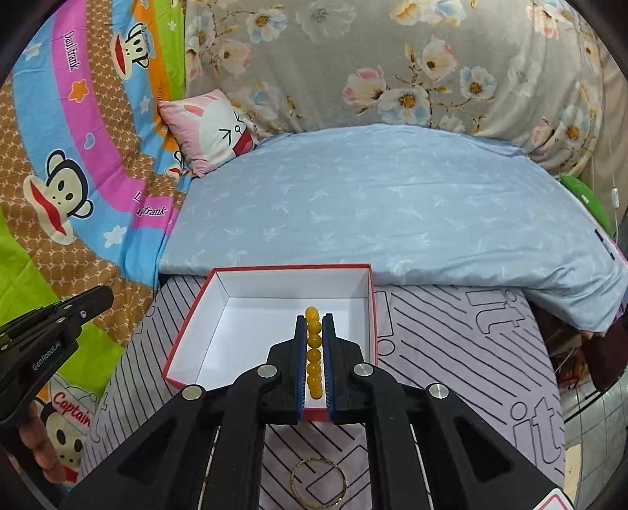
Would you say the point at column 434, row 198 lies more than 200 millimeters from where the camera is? Yes.
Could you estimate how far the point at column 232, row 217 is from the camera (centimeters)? 50.1 centimeters.
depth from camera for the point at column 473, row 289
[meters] 0.322 meters.
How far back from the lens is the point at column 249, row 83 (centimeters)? 79.3 centimeters.
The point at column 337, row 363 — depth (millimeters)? 78 millimeters.
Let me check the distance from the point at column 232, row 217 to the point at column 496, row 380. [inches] 21.7 inches.
